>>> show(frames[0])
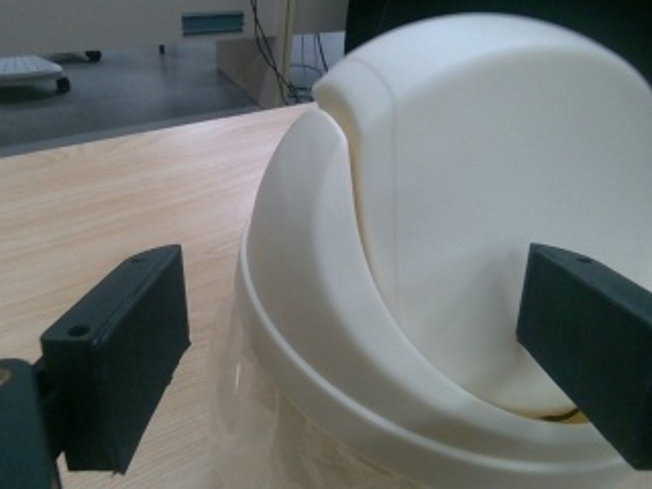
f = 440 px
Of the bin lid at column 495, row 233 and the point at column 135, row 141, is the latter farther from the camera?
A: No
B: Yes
B: Yes
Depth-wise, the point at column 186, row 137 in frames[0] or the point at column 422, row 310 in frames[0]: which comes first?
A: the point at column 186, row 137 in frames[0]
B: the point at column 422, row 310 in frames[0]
B: the point at column 422, row 310 in frames[0]
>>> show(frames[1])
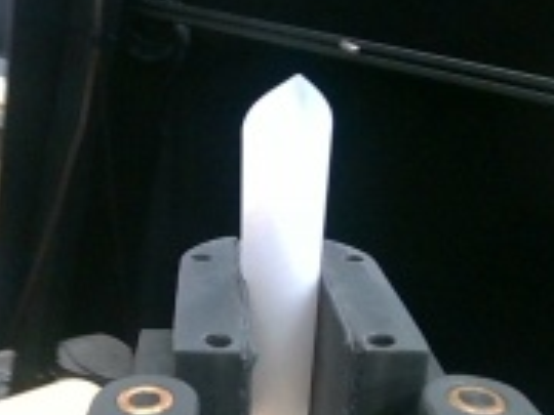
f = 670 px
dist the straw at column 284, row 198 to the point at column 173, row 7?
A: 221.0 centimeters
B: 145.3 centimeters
B: 145.3 centimeters
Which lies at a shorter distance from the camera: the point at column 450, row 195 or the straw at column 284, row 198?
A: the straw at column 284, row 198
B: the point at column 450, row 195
A: the straw at column 284, row 198
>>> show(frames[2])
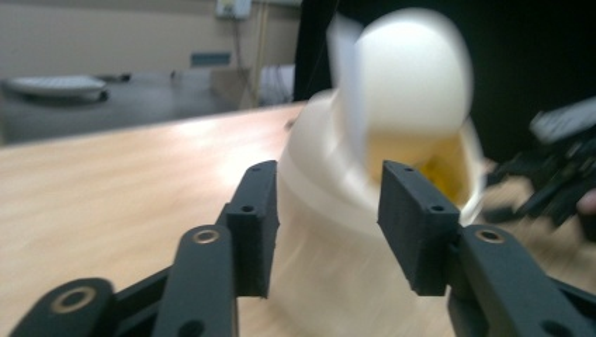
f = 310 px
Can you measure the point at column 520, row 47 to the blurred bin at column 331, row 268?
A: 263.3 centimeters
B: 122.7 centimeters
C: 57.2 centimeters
B: 122.7 centimeters
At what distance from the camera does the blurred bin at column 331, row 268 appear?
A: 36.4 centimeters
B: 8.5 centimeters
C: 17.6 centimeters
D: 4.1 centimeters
C: 17.6 centimeters
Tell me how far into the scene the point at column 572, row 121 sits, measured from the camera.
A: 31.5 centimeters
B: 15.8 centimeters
A: 31.5 centimeters
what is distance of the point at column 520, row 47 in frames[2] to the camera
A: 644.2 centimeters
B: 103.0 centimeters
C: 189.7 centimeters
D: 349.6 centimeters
B: 103.0 centimeters
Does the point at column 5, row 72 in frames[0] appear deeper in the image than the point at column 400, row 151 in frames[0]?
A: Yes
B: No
A: Yes
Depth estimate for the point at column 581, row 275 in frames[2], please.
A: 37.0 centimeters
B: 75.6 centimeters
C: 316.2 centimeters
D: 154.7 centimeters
A: 37.0 centimeters
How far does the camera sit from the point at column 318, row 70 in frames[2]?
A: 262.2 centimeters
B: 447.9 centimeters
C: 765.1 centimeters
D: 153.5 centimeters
D: 153.5 centimeters
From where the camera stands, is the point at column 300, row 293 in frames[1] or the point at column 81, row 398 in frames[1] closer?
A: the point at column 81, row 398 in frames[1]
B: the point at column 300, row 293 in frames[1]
B: the point at column 300, row 293 in frames[1]
